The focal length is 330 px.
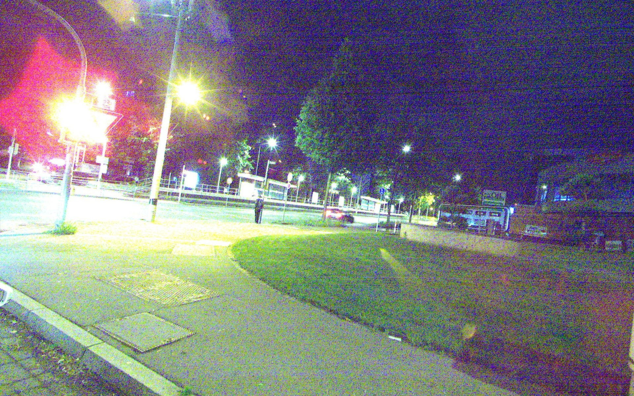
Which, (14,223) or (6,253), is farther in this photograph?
(6,253)

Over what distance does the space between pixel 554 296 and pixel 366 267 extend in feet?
9.83

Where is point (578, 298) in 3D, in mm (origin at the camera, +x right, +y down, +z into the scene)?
(4095, 1381, 5126)

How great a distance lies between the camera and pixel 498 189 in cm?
5879

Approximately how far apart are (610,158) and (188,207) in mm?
49397

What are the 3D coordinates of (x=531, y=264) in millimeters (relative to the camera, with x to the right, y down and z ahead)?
(4220, 1106, 6470)

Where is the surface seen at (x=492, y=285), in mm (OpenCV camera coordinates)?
(2889, 1255, 5408)

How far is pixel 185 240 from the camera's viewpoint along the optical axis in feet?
30.9

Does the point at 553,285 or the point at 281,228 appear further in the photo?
the point at 281,228

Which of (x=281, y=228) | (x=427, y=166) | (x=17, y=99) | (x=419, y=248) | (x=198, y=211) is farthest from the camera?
(x=17, y=99)

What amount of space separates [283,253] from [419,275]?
10.2 feet

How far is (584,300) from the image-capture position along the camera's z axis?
5.05m

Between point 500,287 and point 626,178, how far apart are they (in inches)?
2069

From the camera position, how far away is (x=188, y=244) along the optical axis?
28.7ft

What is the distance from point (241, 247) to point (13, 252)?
50699 millimetres

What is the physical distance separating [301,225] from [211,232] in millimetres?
9993

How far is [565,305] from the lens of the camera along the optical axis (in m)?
4.87

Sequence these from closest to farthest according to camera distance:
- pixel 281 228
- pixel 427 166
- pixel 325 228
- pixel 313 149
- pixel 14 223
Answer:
pixel 14 223 < pixel 281 228 < pixel 325 228 < pixel 313 149 < pixel 427 166

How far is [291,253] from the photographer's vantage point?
7.42 m

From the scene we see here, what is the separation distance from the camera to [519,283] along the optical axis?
5514 millimetres

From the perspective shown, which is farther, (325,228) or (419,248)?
(325,228)

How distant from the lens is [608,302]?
5062 mm

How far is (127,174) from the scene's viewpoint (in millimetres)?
60955
